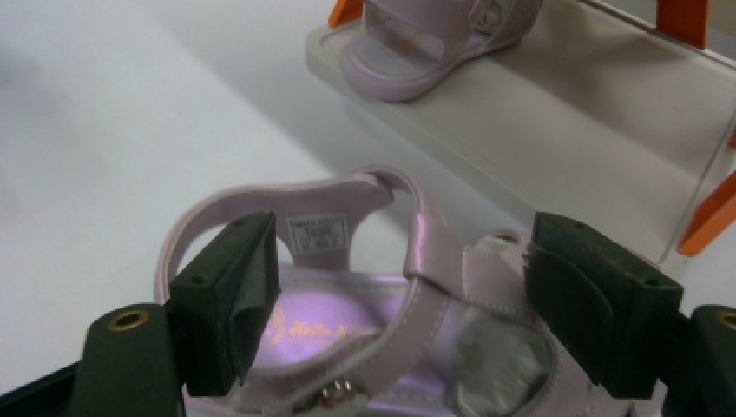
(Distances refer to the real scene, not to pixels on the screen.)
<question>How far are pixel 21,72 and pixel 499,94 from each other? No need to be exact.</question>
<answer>About 274 mm</answer>
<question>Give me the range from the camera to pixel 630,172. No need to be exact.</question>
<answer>About 206 mm</answer>
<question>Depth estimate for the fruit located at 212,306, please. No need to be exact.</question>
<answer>I'd need a view that shows the fruit, and this one doesn't.</answer>
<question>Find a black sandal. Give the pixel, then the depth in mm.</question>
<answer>The camera can't see the black sandal from here.</answer>
